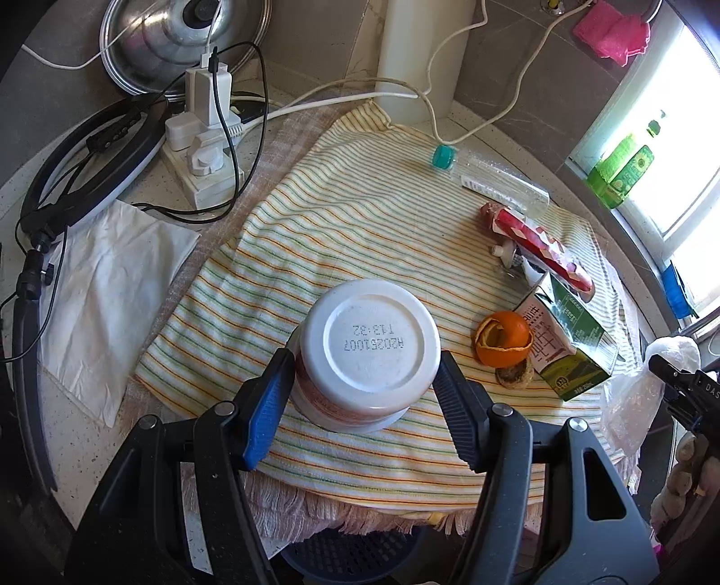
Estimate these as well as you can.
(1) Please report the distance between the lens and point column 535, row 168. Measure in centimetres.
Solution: 47.6
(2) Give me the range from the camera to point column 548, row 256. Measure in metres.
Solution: 0.240
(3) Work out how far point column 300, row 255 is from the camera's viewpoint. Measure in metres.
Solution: 0.218
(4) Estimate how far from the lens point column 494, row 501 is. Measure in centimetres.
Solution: 4.1
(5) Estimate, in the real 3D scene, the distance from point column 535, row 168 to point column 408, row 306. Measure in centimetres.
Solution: 57.0
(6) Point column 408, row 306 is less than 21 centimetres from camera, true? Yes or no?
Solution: yes
